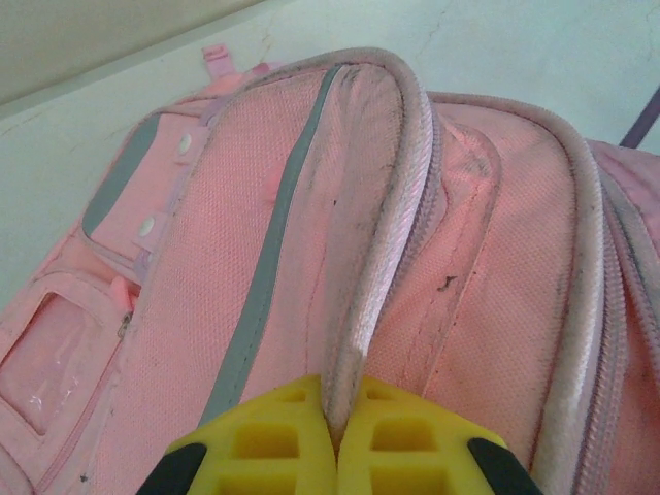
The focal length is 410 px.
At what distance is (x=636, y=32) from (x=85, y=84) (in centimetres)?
61.0

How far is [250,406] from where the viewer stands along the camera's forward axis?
0.248 feet

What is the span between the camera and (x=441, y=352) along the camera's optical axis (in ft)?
0.36

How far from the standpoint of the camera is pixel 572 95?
1.390 ft

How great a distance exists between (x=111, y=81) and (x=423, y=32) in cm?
34.3

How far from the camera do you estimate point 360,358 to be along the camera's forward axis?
0.08 m

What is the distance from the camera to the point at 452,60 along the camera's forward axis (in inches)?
17.28

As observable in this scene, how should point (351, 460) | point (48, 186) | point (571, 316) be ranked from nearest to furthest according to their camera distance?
1. point (351, 460)
2. point (571, 316)
3. point (48, 186)

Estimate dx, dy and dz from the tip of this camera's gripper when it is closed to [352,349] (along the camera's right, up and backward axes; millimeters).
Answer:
(3, 15, 15)

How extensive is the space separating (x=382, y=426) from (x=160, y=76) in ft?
1.49

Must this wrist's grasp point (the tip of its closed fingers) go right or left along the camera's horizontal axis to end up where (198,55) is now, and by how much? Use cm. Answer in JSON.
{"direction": "left", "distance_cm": 14.4}

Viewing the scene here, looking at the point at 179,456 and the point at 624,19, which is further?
the point at 624,19

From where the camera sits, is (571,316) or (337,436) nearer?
(337,436)

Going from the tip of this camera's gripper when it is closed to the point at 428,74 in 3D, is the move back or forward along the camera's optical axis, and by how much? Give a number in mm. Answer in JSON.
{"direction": "forward", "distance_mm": 338}

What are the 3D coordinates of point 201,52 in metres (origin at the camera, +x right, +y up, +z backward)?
(-0.139, 0.211, -0.435)

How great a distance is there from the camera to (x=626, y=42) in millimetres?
450

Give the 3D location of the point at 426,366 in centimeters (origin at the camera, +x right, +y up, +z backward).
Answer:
(2.6, -3.2, -10.8)

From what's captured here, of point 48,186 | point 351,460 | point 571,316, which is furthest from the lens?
point 48,186

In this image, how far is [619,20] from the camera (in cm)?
46.1

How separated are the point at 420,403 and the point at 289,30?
469 mm

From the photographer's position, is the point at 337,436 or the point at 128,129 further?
the point at 128,129

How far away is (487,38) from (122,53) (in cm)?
40.8

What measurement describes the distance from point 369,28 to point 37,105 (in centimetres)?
36.3

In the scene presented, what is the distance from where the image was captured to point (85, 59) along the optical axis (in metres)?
0.43

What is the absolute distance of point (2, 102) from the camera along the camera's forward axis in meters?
0.42

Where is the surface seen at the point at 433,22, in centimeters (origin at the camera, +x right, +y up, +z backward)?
(11.8, 25.6, -45.9)

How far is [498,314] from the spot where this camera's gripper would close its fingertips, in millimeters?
47
